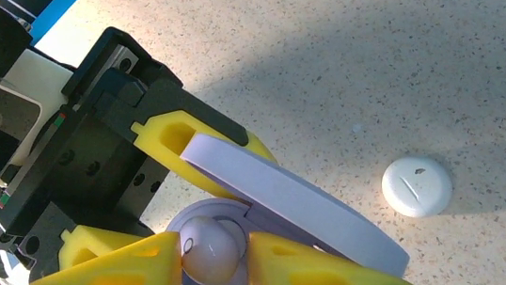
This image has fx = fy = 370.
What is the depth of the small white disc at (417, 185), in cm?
29.5
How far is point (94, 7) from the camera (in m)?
0.565
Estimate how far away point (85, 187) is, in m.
0.164
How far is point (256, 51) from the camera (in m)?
0.416
